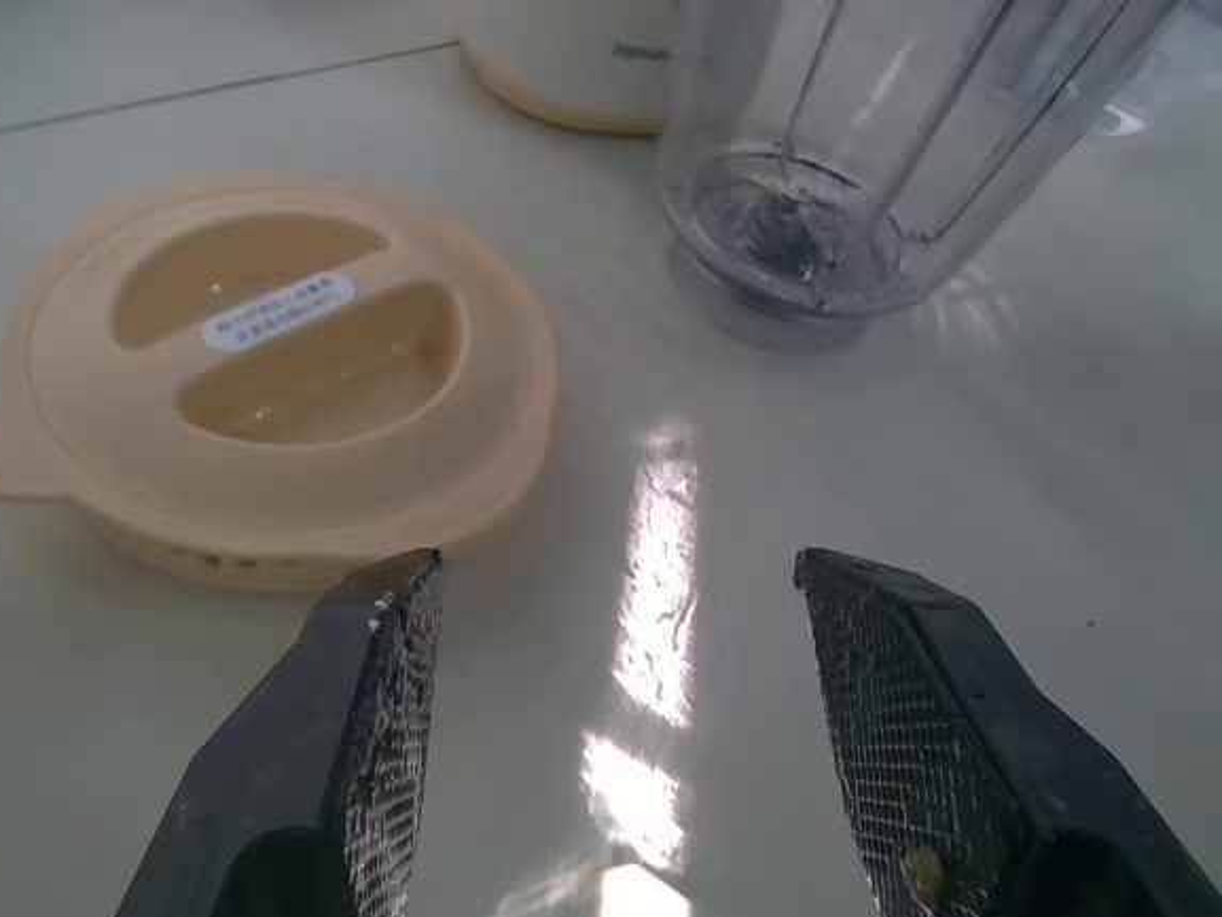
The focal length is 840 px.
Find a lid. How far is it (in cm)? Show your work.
Position in the image: (259, 365)
Edge pixels: (10, 321), (549, 415)
Size in pixels = sqrt((549 - 10)^2 + (415 - 321)^2) = 547 px
Real size: about 13.2 cm
Distance = focal length * real size / size in pixels = 840 * 13.2 / 547 = 20.3 cm
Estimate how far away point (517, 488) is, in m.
0.197
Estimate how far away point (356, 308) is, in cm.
21.8
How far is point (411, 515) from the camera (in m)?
0.189
